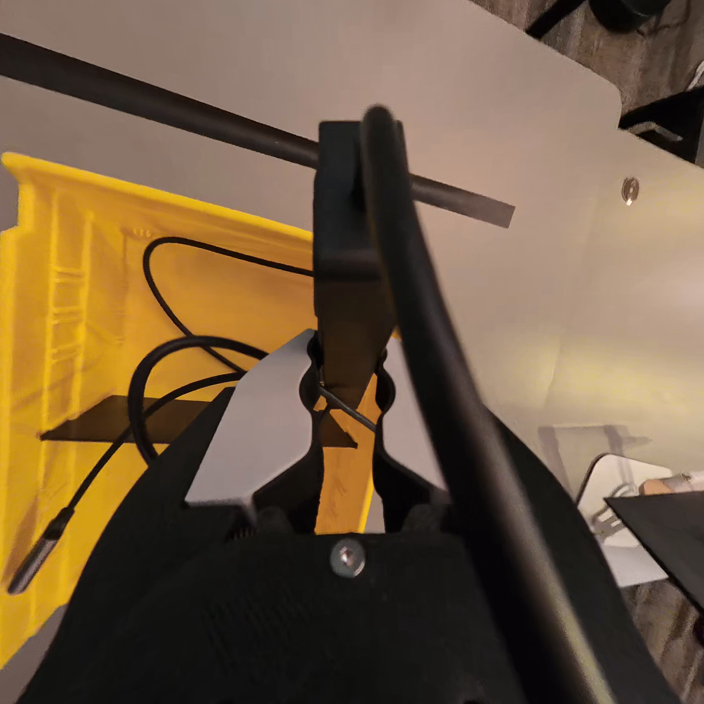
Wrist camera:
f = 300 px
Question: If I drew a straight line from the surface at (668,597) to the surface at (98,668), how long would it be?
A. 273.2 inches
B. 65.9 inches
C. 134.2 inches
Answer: C.

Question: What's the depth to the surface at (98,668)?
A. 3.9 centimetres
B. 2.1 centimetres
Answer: A.

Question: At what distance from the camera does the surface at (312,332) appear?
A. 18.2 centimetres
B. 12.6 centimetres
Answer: B.

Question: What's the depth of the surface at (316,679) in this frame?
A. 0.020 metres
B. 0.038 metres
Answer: B.

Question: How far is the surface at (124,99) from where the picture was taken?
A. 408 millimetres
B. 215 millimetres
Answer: B.

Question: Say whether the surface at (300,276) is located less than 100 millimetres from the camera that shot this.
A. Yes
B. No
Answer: B.

